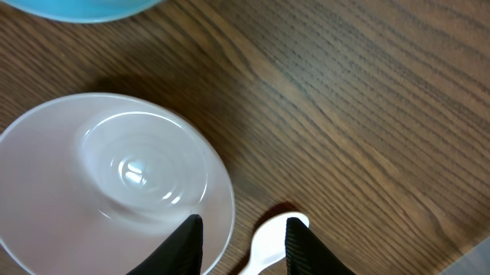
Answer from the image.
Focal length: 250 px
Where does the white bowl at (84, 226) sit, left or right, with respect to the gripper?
Left.
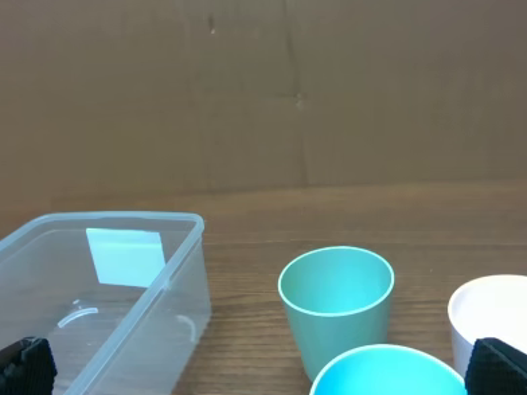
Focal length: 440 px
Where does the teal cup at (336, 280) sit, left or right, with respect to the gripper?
Right.
